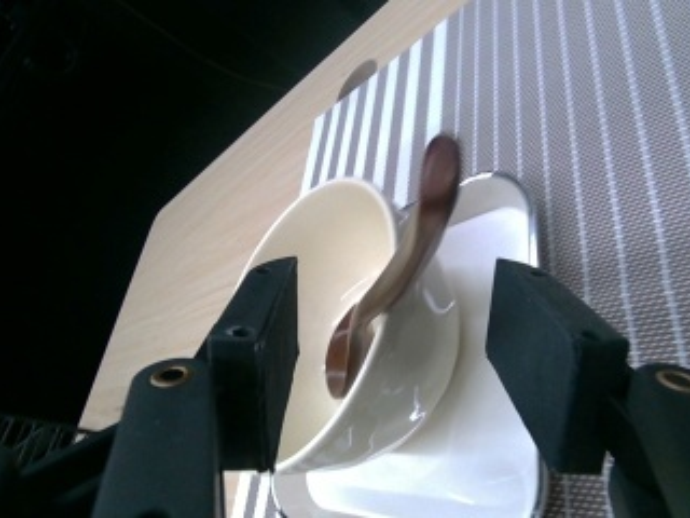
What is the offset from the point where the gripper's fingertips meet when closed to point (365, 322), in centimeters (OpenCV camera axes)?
(-0.3, 1.2, 4.0)

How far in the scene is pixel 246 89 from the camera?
1585 millimetres

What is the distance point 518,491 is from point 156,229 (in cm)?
72.9

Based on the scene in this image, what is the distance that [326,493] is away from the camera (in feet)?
0.753

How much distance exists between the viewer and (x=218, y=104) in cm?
157.9

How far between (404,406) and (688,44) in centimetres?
17.3

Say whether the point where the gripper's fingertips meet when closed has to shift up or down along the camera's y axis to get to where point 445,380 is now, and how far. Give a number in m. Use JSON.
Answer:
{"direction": "down", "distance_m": 0.037}

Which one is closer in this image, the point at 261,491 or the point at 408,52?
the point at 261,491

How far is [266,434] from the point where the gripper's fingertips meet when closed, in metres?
0.046

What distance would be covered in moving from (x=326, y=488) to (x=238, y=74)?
1550mm

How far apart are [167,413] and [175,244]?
0.616 m

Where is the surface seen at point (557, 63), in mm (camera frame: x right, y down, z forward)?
(102, -94, 225)

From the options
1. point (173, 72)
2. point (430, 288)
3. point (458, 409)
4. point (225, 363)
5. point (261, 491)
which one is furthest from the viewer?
point (173, 72)

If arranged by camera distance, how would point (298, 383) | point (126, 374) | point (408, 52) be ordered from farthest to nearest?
1. point (126, 374)
2. point (408, 52)
3. point (298, 383)

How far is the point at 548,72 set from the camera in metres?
0.226

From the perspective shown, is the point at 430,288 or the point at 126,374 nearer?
the point at 430,288

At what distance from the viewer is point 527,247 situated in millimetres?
191

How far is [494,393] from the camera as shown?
0.180 meters

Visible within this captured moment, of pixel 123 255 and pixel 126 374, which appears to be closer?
pixel 126 374

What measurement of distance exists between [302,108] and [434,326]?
355mm

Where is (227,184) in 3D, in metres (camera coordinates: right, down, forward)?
(-0.141, -0.089, 0.563)

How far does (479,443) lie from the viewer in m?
0.177

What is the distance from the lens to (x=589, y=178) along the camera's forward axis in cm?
18.7

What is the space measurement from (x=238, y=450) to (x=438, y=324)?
10.5 centimetres

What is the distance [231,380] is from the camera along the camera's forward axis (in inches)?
2.91

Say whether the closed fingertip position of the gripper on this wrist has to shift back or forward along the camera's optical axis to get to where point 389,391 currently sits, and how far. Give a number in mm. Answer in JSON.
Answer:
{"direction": "forward", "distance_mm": 37}

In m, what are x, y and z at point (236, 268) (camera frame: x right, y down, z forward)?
(-0.102, 0.009, 0.439)
